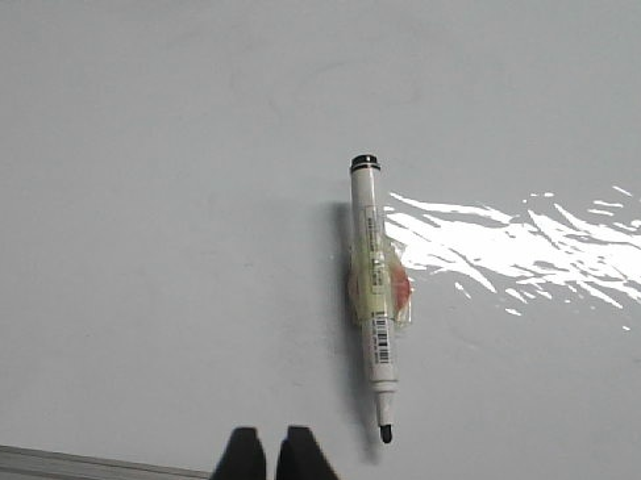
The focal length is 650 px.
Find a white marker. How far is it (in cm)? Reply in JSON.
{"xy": [375, 296], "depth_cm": 29.6}
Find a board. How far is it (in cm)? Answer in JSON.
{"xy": [90, 237], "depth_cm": 32.8}
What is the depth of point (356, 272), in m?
0.307
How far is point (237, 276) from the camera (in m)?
0.323
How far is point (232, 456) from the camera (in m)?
0.099
